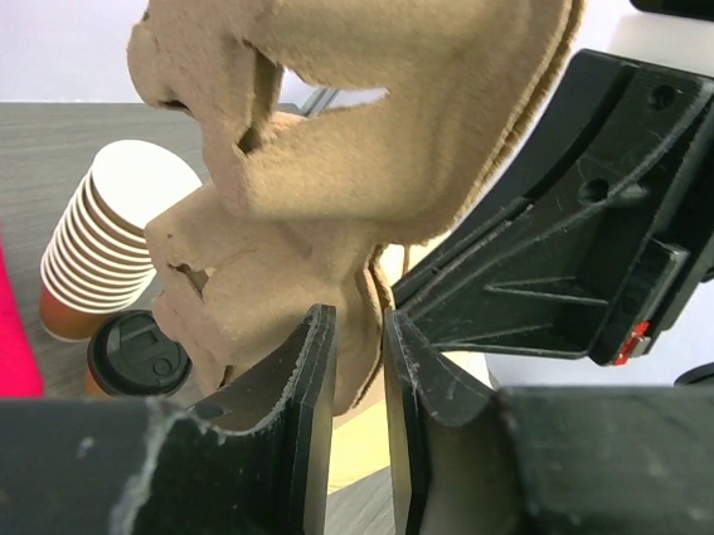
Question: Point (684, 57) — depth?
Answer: 158 millimeters.

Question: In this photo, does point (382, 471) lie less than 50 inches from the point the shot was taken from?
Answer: yes

